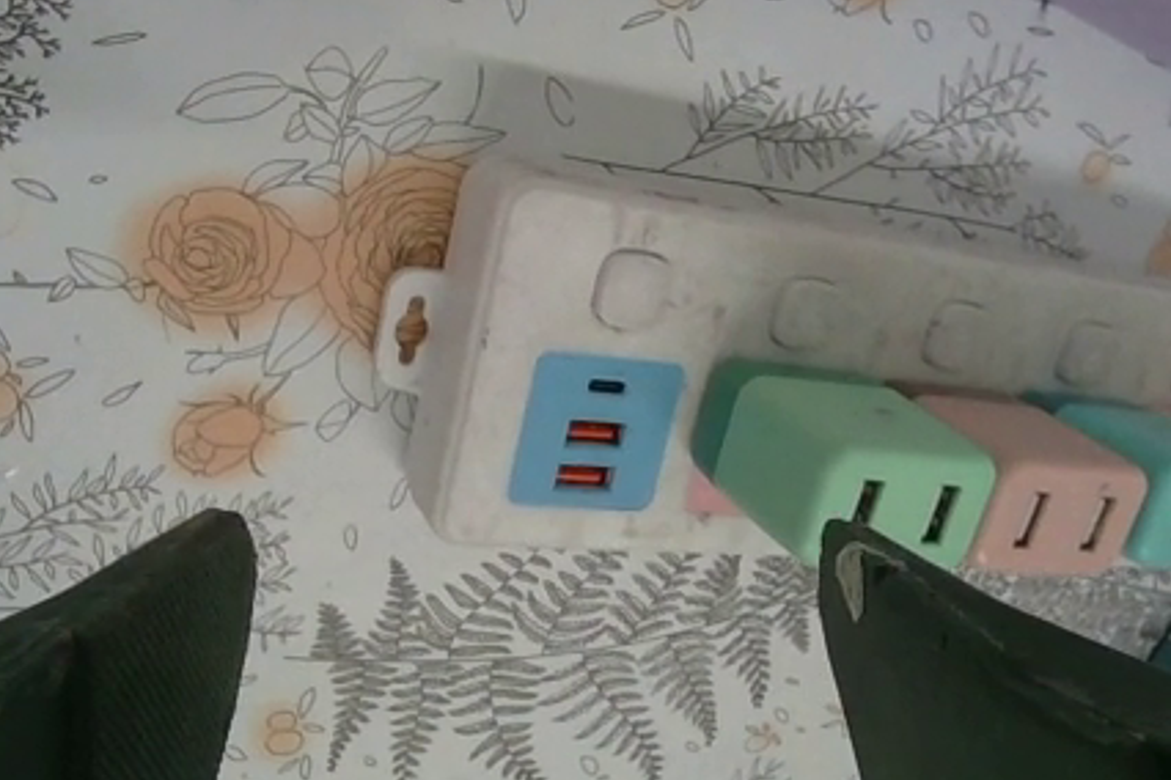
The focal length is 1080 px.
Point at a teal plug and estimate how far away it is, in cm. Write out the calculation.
Location: (817, 449)
Edges: (724, 441), (983, 514)
Size in the image = sqrt((983 - 724)^2 + (514 - 441)^2) = 269 px
Real size ≈ 5.1 cm
Depth = focal length * real size / size in the image = 1080 * 5.1 / 269 = 20.5 cm
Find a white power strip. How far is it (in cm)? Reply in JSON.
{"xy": [713, 284], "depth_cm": 22.0}
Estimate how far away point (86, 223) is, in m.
0.205
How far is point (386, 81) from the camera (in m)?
0.213
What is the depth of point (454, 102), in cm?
21.9
